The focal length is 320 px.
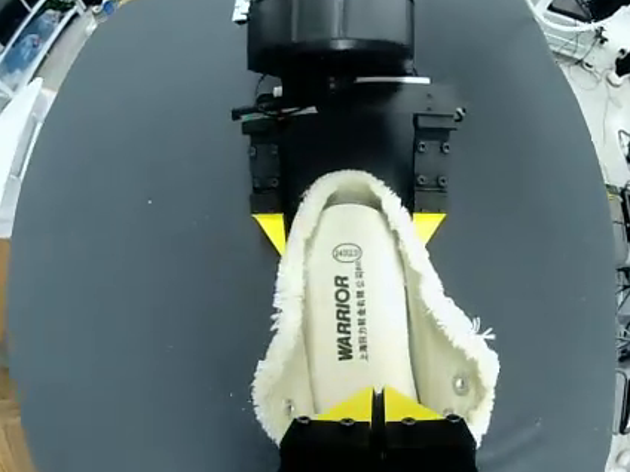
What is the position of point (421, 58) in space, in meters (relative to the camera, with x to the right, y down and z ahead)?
(0.089, -0.172, 0.252)

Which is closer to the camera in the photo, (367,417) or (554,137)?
(367,417)

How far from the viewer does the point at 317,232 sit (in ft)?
0.580

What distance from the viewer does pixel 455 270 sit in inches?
7.94

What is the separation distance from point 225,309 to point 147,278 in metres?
0.076

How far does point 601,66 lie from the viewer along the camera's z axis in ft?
3.617

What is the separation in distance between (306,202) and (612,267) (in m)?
0.267

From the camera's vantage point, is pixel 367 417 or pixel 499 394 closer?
pixel 367 417

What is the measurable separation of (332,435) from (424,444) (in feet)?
0.082

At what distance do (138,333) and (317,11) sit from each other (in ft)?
0.796

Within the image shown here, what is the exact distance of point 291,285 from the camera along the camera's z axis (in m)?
0.144

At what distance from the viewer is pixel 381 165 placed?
8.90 inches

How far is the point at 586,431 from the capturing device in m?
0.152

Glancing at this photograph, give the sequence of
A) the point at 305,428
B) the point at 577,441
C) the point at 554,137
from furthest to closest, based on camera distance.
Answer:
the point at 554,137
the point at 577,441
the point at 305,428

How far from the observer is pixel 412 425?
0.073 metres

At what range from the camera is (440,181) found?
0.168 m

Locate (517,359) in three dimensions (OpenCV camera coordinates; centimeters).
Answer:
(14.4, 8.8, 17.9)

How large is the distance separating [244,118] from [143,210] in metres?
0.130

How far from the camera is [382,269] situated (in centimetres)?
16.7

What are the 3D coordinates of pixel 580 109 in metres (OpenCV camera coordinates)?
(0.267, -0.151, 0.226)

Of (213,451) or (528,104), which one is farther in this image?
(528,104)

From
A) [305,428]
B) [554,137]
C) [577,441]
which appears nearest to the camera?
[305,428]

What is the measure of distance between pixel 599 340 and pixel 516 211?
0.454ft
